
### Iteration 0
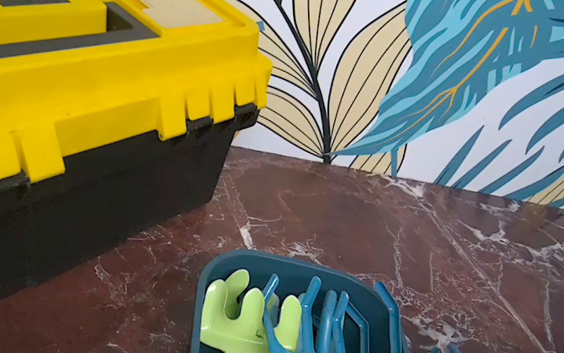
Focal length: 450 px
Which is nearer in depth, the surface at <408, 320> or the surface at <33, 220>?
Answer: The surface at <33, 220>, I think.

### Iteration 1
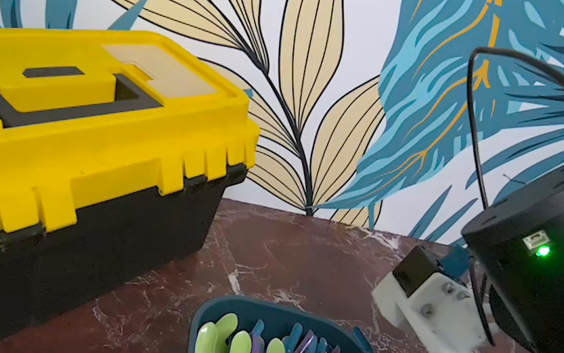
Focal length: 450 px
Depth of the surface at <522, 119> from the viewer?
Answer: Its depth is about 695 mm.

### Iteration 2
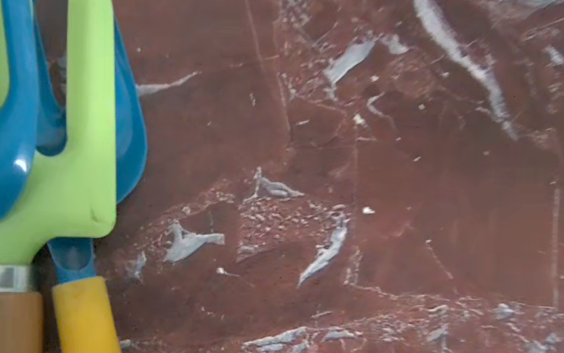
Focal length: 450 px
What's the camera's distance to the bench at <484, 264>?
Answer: 238 mm, roughly.
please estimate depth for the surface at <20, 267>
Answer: Approximately 133 mm.
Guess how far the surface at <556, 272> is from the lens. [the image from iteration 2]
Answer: Close to 257 mm.

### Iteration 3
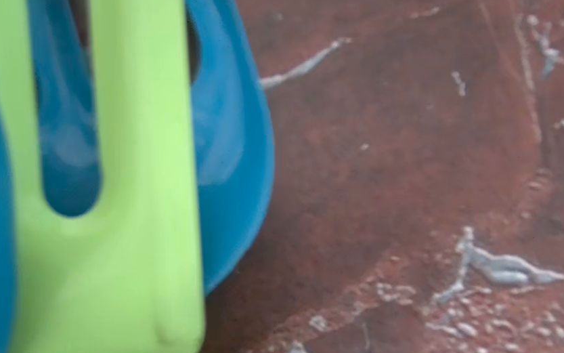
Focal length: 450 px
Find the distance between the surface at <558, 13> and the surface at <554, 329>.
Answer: 62 mm

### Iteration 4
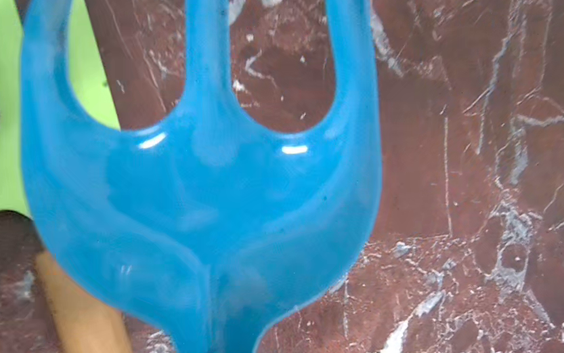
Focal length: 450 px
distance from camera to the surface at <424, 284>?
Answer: Maybe 249 mm.
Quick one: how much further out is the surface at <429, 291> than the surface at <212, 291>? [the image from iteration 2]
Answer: The surface at <429, 291> is farther by 45 mm.
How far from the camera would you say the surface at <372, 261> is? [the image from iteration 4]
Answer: The surface at <372, 261> sits about 235 mm away.

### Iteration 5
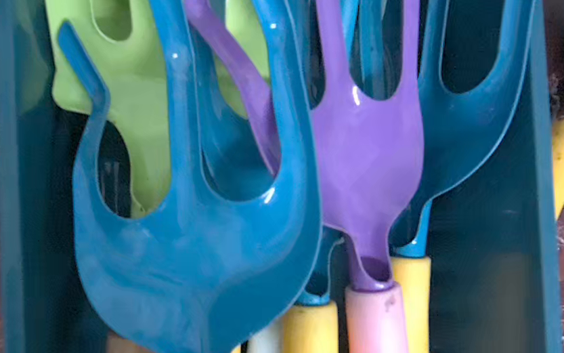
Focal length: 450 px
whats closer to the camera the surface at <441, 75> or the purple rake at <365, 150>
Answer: The purple rake at <365, 150> is nearer.
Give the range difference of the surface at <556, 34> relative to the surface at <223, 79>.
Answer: It's 114 mm farther away.
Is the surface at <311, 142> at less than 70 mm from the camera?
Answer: No.
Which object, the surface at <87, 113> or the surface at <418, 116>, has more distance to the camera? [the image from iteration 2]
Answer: The farther one is the surface at <418, 116>.
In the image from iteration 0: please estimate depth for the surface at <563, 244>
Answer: Roughly 717 mm.
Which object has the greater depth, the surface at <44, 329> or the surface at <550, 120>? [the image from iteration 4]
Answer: That would be the surface at <550, 120>.
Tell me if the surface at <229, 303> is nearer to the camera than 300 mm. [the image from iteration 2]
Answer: Yes.
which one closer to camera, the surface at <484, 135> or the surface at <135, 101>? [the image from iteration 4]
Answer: It looks like the surface at <135, 101> is nearer.
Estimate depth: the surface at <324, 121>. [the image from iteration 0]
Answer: About 616 mm.
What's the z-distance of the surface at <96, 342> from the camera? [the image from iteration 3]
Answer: About 65 mm.
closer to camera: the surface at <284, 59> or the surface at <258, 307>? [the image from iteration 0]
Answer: The surface at <258, 307>, by the look of it.
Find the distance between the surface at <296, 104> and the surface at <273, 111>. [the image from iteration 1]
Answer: roughly 29 mm
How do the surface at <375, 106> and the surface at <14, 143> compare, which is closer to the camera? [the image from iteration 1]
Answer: the surface at <14, 143>
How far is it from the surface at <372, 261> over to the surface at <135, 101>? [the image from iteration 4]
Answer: ~135 mm
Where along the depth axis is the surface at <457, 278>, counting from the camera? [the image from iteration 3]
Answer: It's about 101 mm away.
